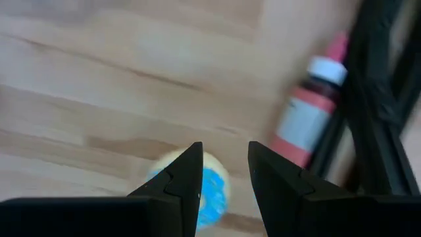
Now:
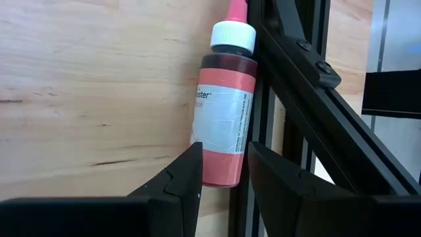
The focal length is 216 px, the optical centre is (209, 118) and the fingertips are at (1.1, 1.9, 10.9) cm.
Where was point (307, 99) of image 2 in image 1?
[364, 127]
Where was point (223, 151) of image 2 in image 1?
[294, 143]
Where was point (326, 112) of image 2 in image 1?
[372, 139]
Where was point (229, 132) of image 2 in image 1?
[303, 133]
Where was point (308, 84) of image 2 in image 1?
[369, 117]
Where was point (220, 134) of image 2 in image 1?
[296, 133]
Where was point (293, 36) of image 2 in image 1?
[375, 76]
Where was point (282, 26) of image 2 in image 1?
[367, 70]
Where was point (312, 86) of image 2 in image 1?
[372, 119]
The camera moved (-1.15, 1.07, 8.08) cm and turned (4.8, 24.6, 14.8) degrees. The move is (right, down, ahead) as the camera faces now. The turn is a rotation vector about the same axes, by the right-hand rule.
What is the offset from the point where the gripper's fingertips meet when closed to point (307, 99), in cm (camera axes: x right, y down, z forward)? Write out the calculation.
In image 1: (364, 127)
Lens distortion: small
Corrected for the turn = (364, 127) rotated by (-4.8, -24.6, -14.8) degrees = (252, 120)
Shift in x = 252 - 307 = -55 px
Pixels from centre = 252 - 209 = 43 px
Depth = (focal length * move right - pixels from centre * move ahead) / shift = (216 * (-1.15) - 43 * 8.08) / (-55) = (-248.4 - 347.44) / (-55) = -595.84 / (-55) = 10.8 cm
Right of the camera = (x - centre x) * depth / focal length = (307 - 209) * 10.8 / 216 = 4.9 cm
Down from the camera = (y - centre y) * depth / focal length = (99 - 118) * 10.8 / 216 = -1.0 cm
Offset = (right, down, depth) - fingertips = (4.9, -1.0, 10.8) - (1.1, 1.9, 10.9) = (3.8, -2.9, -0.1) cm
Would the fingertips close on that exact spot? no
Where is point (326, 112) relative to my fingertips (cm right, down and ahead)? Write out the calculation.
In image 1: (372, 139)
Lens distortion: small
Corrected for the turn = (372, 139) rotated by (-4.8, -24.6, -14.8) degrees = (260, 128)
Shift in x = 260 - 326 = -66 px
Pixels from centre = 260 - 209 = 51 px
Depth = (focal length * move right - pixels from centre * move ahead) / shift = (216 * (-1.15) - 51 * 8.08) / (-66) = (-248.4 - 412.08) / (-66) = -660.48 / (-66) = 10.0 cm
Right of the camera = (x - centre x) * depth / focal length = (326 - 209) * 10.0 / 216 = 5.4 cm
Down from the camera = (y - centre y) * depth / focal length = (112 - 118) * 10.0 / 216 = -0.3 cm
Offset = (right, down, depth) - fingertips = (5.4, -0.3, 10.0) - (1.1, 1.9, 10.9) = (4.3, -2.2, -0.9) cm
Would the fingertips close on that exact spot? no
